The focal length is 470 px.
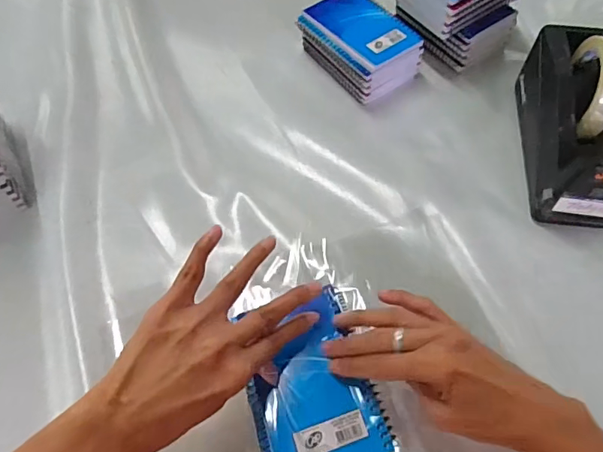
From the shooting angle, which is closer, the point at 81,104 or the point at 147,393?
the point at 147,393

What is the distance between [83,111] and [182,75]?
4.81 inches

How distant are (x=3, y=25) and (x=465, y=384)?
71.2cm

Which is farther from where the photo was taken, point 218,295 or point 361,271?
point 361,271

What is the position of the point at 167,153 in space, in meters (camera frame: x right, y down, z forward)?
(-0.149, -0.081, 0.534)

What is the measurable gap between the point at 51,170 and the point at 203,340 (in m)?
0.344

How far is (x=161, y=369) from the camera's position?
29.1 cm

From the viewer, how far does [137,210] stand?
0.494 meters

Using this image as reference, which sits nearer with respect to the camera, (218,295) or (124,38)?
(218,295)

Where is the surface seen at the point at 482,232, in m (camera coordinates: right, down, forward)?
(0.185, 0.006, 0.472)

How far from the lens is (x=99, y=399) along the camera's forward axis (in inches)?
11.30

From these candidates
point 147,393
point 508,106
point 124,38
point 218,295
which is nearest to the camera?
point 147,393

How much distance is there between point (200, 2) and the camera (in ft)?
2.336

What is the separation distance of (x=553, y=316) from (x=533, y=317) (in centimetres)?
1.8

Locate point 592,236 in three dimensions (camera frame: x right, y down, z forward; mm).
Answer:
(297, 11, 468)

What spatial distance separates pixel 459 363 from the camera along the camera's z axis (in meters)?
0.297

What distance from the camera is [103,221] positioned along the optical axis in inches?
18.97

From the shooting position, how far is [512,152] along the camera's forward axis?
52.0 centimetres

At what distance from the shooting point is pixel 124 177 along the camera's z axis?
509 millimetres

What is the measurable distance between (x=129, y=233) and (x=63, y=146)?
0.533 feet

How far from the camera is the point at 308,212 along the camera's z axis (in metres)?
0.495

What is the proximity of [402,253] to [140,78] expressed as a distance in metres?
0.382

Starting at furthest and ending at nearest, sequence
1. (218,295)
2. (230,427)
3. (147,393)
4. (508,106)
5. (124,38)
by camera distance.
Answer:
1. (124,38)
2. (508,106)
3. (230,427)
4. (218,295)
5. (147,393)
